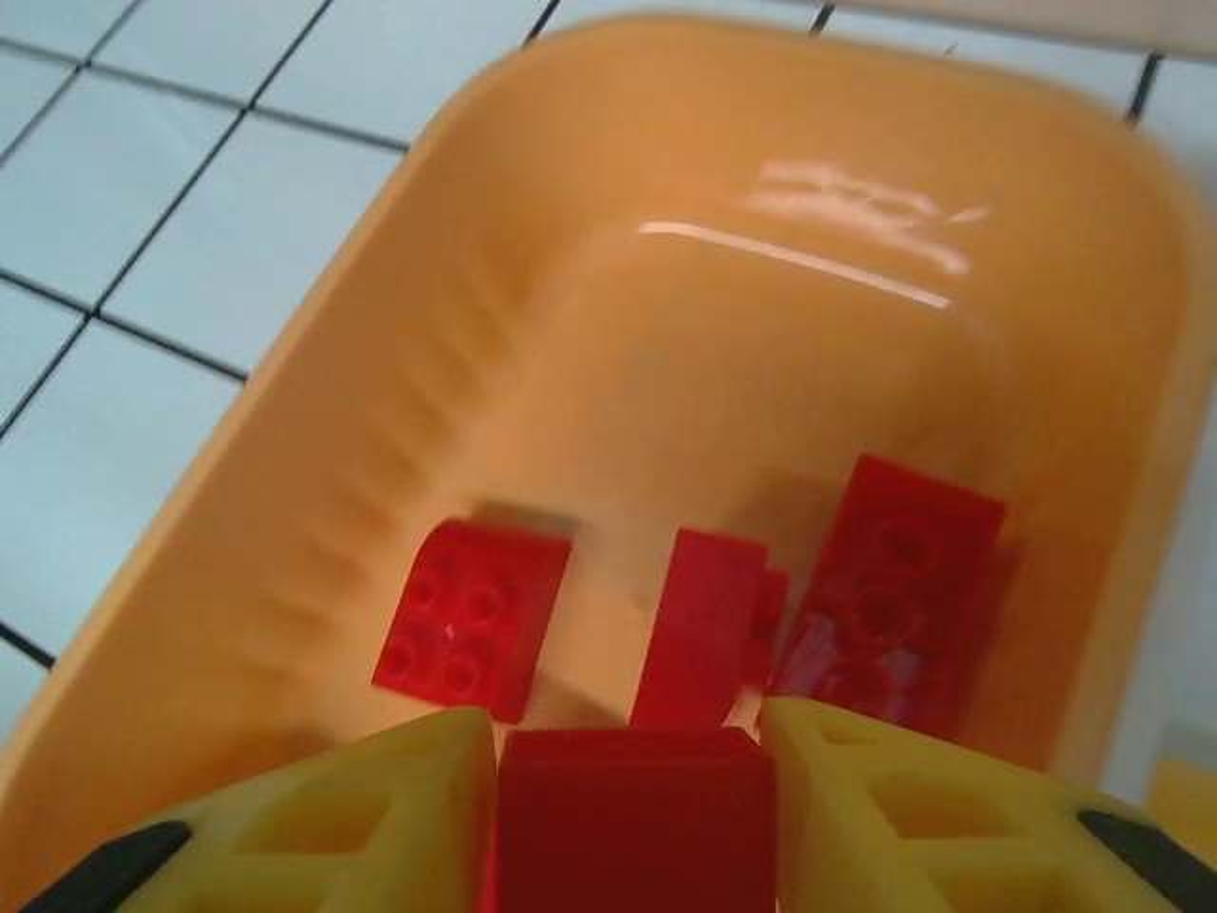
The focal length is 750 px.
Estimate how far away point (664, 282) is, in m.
0.219
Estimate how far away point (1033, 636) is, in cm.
12.9
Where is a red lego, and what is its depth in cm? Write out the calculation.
Location: (466, 632)
Opposite edges: (402, 593), (545, 634)
Apparent span = sqrt((545 - 402)^2 + (634 - 593)^2) = 149 px
True span: about 3.6 cm
Distance = focal length * true span / apparent span = 750 * 3.6 / 149 = 18.1 cm
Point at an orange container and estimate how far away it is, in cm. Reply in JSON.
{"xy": [687, 265], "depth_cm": 21.7}
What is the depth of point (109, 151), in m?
0.301
